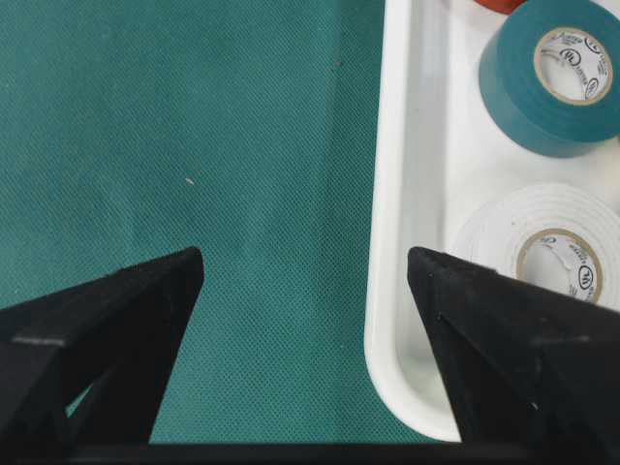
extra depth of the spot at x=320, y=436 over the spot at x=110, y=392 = 4.9 inches
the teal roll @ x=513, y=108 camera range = 10.5 inches
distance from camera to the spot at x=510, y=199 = 10.1 inches
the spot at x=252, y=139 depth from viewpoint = 10.5 inches
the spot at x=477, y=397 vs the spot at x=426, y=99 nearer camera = The spot at x=477, y=397
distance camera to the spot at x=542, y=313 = 3.9 inches
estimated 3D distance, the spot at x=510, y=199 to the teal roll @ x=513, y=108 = 1.6 inches
